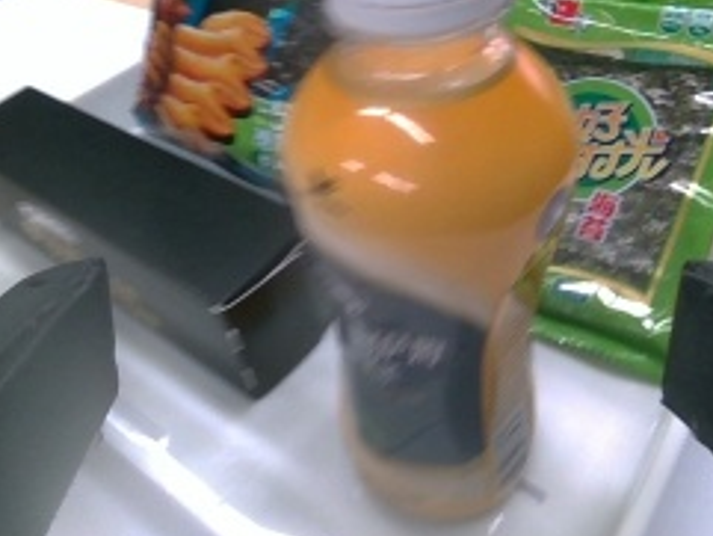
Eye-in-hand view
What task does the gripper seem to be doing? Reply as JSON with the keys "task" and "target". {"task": "reaching to grasp an item", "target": "bottle of orange drink"}
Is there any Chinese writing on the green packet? Yes, the green packet has Chinese characters on it.
the green seaweed packet located at column 652, row 125 vs the bottle located at column 424, row 208, which is further away The green seaweed packet.
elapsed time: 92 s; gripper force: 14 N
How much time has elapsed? The elapsed time is 92 seconds.
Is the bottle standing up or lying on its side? Standing upright
Let me know whether the spot at column 705, row 164 is farther from the camera than 13 cm. Reply YES or NO. YES.
Say whether the spot located at column 134, row 226 is located less than 30 cm from the camera that shot this. Reply YES or NO. YES.
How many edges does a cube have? A cube has 12 edges.
What's the camera's distance to the spot at column 427, row 380? A rough figure will do. ~15 cm.
